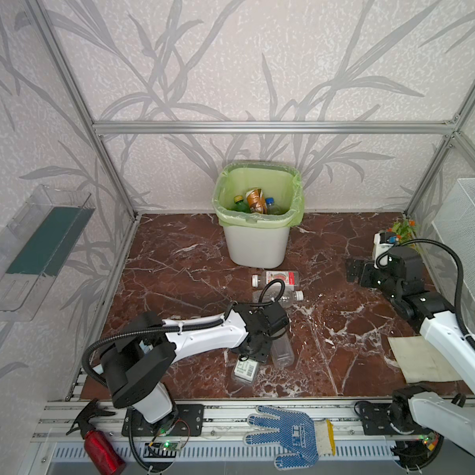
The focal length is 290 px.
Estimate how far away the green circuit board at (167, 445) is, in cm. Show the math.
True size ≈ 7.6 cm
Endpoints: (152, 445), (182, 445)
Apparent size = 182 - 152 = 30 px
Distance = focal length × true size / apparent size = 290 × 7.6 / 30 = 73.5 cm
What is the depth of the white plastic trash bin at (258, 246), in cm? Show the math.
True size ≈ 19.7 cm
Endpoints: (228, 246), (287, 247)
Apparent size = √((287 - 228)² + (247 - 246)²) = 59 px
Distance = focal length × true size / apparent size = 290 × 19.7 / 59 = 96.8 cm
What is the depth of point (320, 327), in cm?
91.9
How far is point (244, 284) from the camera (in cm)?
101.4
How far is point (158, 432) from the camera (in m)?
0.656
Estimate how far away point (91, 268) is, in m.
1.000
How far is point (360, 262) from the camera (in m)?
0.740
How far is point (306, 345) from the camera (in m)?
0.884
